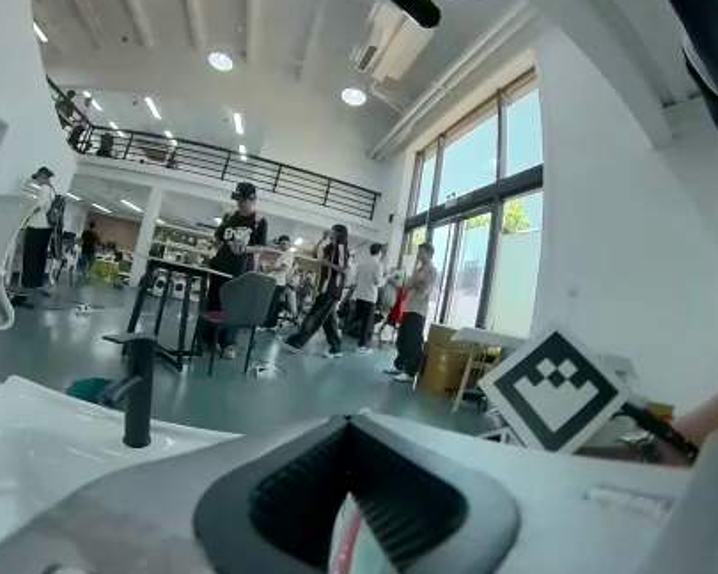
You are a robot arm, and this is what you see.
Give the 3D distance separating the spot at (380, 220) and the spot at (270, 197).
[A] 2.46 meters [B] 8.29 meters [C] 15.23 meters [D] 4.52 meters
-> A
From the camera, how far is the spot at (270, 197)?
[A] 5.24 meters [B] 1.61 meters [C] 9.45 meters [D] 2.91 meters
-> A
is the spot at (543, 280) behind the spot at (117, 172) depth-wise
[A] Yes [B] No
-> B
